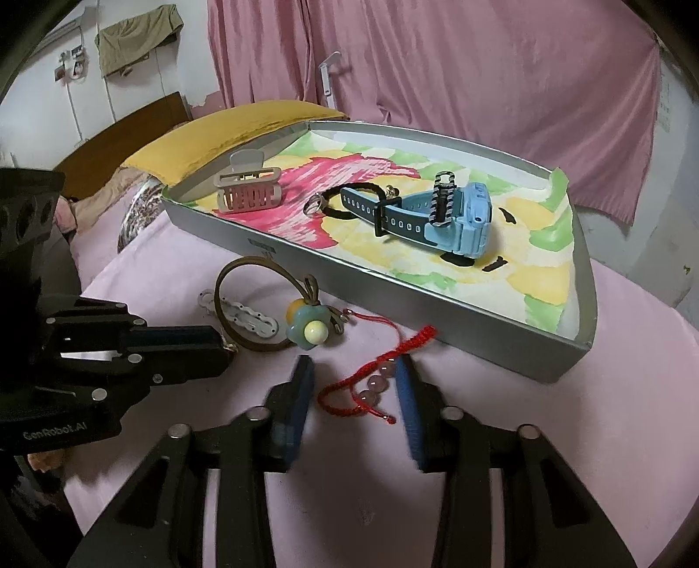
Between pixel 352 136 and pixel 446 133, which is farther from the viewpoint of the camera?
pixel 446 133

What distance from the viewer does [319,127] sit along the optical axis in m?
0.336

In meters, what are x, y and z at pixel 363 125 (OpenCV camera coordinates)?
(0.016, -0.226, 0.309)

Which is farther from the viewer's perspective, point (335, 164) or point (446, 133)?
point (446, 133)

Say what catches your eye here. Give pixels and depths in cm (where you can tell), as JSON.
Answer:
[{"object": "wooden headboard", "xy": [131, 127]}, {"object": "yellow cushion", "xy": [227, 127], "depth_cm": 51.1}]

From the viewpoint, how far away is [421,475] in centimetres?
9.3

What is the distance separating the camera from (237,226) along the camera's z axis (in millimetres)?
148

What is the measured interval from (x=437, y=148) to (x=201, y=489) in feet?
1.172

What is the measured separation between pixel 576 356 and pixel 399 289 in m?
0.088

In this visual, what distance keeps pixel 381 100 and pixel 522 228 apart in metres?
1.230

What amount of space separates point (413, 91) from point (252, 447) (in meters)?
1.333

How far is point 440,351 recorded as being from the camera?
130 millimetres

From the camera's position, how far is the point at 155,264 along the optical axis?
7.73 inches

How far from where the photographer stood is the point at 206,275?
0.178m

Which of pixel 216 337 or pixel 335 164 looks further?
pixel 335 164

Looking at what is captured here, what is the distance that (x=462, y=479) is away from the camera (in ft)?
0.164

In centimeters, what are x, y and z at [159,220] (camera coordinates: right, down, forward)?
(-22.0, -8.5, 24.2)

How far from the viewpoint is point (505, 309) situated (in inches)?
5.31
